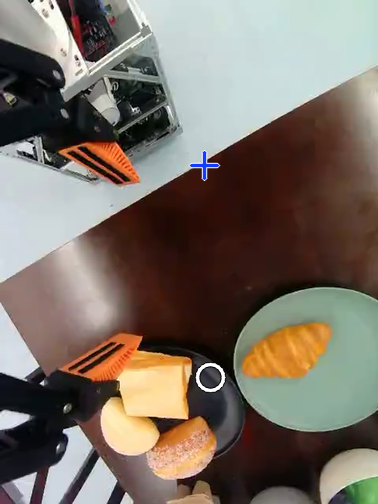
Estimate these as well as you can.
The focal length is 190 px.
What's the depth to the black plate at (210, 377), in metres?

Maybe 0.329 m.

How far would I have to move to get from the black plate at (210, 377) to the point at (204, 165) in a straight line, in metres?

Roughly 0.350 m in a straight line.

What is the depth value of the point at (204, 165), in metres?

The depth is 0.278 m.

